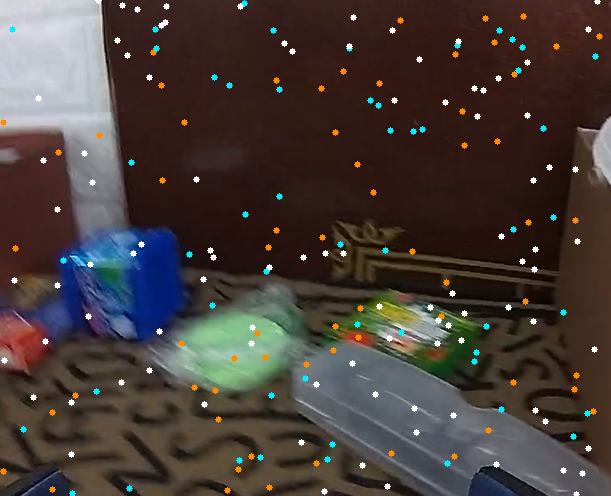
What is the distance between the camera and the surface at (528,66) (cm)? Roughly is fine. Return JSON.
{"estimate_cm": 35}
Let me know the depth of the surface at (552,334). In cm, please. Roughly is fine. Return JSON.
{"estimate_cm": 36}
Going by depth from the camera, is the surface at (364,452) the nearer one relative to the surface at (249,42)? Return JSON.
{"estimate": true}
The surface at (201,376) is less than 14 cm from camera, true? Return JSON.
{"estimate": false}
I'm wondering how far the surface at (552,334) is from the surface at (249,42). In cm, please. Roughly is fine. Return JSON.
{"estimate_cm": 26}
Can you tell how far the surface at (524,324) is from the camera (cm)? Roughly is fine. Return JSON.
{"estimate_cm": 37}
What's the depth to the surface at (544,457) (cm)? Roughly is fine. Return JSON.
{"estimate_cm": 23}
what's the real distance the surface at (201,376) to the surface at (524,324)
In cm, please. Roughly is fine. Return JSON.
{"estimate_cm": 20}
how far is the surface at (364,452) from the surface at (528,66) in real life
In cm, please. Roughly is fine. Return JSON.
{"estimate_cm": 24}
